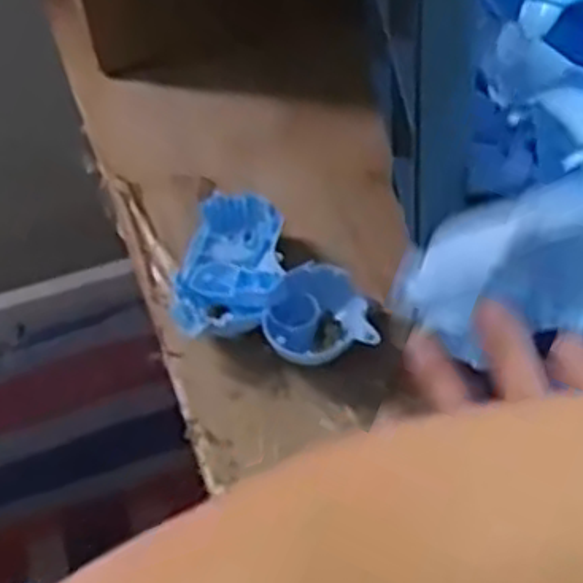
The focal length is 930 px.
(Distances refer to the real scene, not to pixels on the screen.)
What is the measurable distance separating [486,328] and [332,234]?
339mm

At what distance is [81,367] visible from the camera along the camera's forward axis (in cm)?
133.5

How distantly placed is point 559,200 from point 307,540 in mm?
195

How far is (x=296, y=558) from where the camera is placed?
227 mm

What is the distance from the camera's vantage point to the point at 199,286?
0.601 meters

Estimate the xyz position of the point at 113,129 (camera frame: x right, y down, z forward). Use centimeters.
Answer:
(-14.2, -12.9, 75.6)

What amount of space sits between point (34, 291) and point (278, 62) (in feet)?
1.437

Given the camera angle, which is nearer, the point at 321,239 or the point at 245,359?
the point at 245,359

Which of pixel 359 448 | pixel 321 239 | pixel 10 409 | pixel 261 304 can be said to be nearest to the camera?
pixel 359 448

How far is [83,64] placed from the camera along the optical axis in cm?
80.1

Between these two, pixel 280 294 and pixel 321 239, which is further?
pixel 321 239

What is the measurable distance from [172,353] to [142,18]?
328mm

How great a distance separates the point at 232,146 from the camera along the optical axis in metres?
0.767

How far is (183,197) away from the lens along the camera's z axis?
691mm

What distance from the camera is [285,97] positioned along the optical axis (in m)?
0.821

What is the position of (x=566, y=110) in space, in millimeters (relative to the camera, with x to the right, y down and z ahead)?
(111, -73, 378)

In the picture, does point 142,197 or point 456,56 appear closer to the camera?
point 456,56

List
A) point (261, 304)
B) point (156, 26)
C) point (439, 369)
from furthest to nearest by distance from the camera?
1. point (156, 26)
2. point (261, 304)
3. point (439, 369)

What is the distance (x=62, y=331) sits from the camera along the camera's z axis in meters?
1.071

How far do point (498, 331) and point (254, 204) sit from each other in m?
0.331

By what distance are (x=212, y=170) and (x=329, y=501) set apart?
514 millimetres

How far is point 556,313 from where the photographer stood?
0.387 m

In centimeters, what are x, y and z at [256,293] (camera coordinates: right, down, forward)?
(-2.2, 0.1, 58.3)
